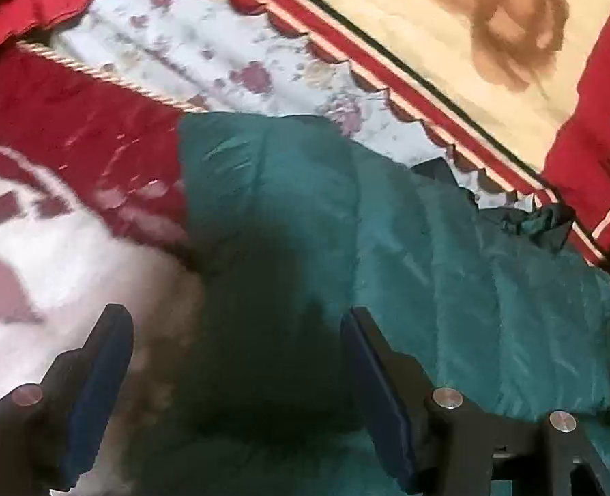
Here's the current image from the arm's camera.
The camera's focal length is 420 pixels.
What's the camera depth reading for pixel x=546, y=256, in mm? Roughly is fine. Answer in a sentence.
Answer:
The depth of pixel x=546, y=256 is 302 millimetres.
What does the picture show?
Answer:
A dark green quilted garment lies on patterned red, white and cream fabrics, with a gripper's two dark jaws in front of it.
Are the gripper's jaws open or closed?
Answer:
open
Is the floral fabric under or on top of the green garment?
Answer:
under
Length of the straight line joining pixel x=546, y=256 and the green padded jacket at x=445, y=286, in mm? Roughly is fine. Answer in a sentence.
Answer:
As the crow flies, pixel x=546, y=256 to the green padded jacket at x=445, y=286 is 153 millimetres.
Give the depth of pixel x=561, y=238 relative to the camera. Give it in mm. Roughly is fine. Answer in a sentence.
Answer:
The estimated depth of pixel x=561, y=238 from the camera is 358 millimetres.
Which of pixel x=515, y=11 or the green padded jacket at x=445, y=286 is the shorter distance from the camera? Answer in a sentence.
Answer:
Measured from the camera, the closer of pixel x=515, y=11 and the green padded jacket at x=445, y=286 is the green padded jacket at x=445, y=286.
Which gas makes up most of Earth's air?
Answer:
nitrogen
